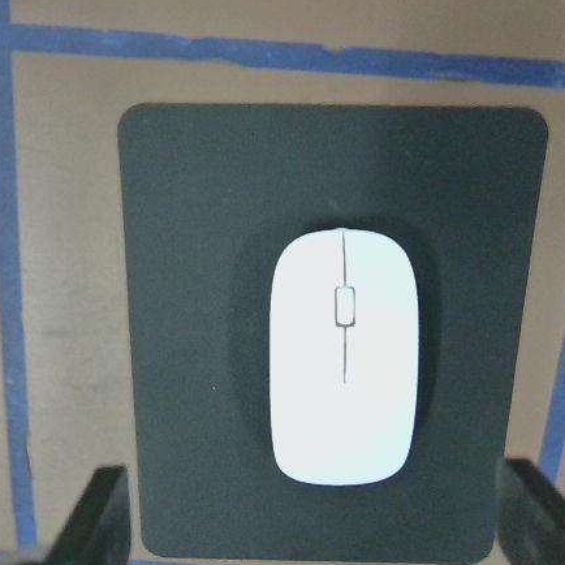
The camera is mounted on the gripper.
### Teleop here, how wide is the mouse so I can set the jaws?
57 millimeters

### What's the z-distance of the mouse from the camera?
227 millimeters

